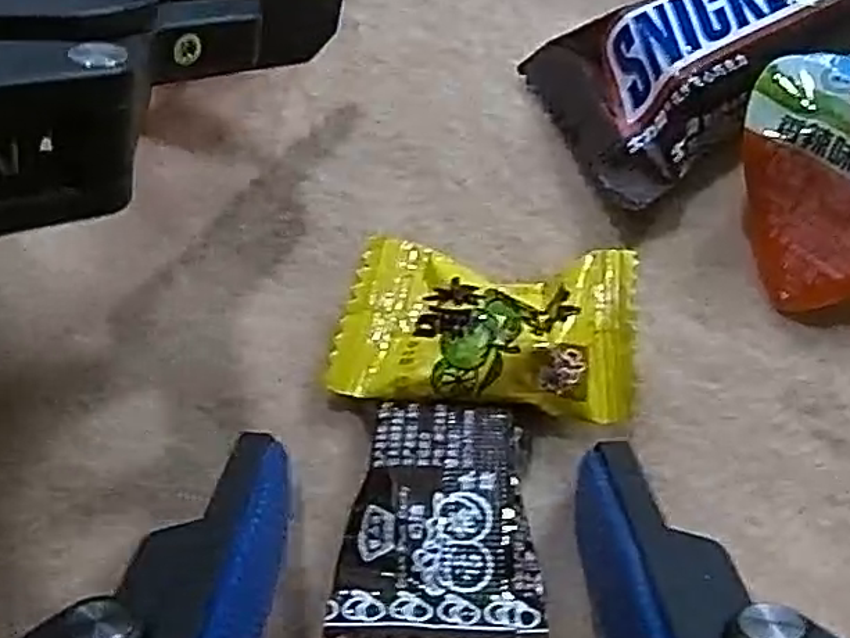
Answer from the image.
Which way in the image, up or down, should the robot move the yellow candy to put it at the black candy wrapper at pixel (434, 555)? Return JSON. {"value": "down"}
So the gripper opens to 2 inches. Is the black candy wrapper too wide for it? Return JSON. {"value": false}
